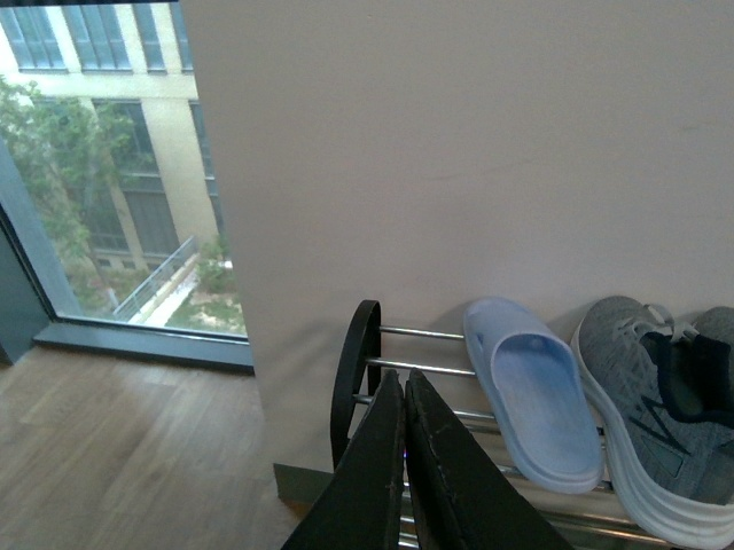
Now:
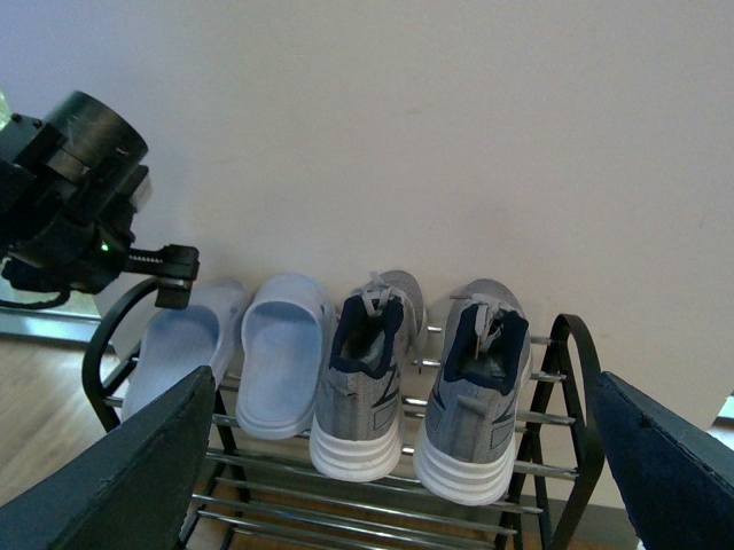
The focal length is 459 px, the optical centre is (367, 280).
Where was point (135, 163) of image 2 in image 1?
moved
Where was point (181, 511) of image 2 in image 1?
on the gripper
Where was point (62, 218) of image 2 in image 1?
moved
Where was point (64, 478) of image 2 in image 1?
on the gripper
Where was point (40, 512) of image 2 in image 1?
on the gripper
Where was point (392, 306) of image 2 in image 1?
moved
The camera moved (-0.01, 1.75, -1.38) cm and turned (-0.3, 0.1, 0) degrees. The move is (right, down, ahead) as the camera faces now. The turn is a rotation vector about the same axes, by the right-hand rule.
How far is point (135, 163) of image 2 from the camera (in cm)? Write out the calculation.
Match in image 1: it moved, so can't triangulate
Depth by eye ≈ 33.3 cm
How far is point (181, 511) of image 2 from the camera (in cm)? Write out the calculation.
Match in image 1: it moves with the camera, so can't triangulate
Depth by eye ≈ 8.6 cm
